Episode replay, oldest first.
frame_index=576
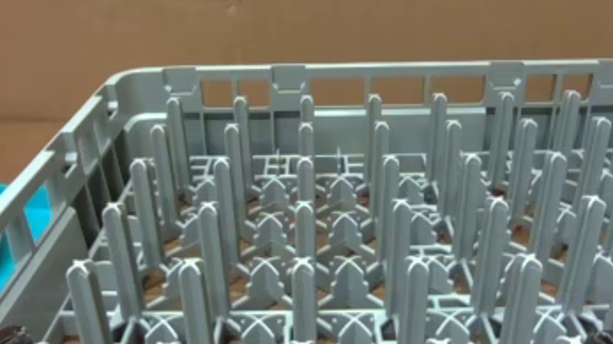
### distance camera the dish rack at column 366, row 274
Roughly 37.7 centimeters.

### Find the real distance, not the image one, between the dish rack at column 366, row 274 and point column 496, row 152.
Roughly 19.3 centimeters.

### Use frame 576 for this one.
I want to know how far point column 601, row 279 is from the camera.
Roughly 35.1 centimeters.

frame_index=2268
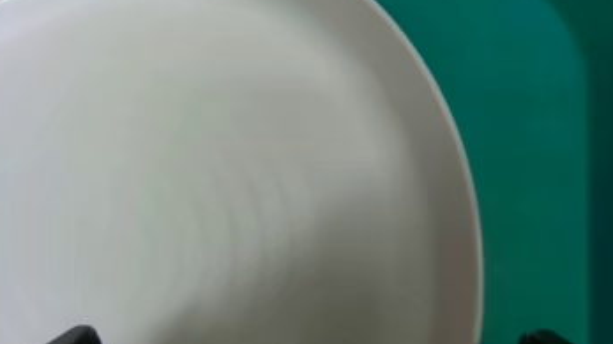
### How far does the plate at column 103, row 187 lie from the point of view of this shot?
Roughly 14.9 centimeters.

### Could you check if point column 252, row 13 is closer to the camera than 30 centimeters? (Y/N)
Y.

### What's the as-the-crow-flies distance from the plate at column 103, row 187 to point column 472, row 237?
Roughly 9.3 centimeters.

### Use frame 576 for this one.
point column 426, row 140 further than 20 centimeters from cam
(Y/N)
Y.

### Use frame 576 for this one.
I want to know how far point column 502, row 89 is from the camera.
Roughly 49.1 centimeters.

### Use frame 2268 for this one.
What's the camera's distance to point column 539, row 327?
Roughly 13.3 centimeters.

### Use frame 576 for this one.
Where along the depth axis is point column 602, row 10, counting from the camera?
Roughly 54.8 centimeters.

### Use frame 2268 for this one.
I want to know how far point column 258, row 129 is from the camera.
Roughly 14.9 centimeters.

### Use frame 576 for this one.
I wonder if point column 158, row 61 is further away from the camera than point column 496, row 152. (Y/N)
Y.

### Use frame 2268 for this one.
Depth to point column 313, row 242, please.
Roughly 13.9 centimeters.

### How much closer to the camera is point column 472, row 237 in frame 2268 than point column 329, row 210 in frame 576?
33.4 centimeters.

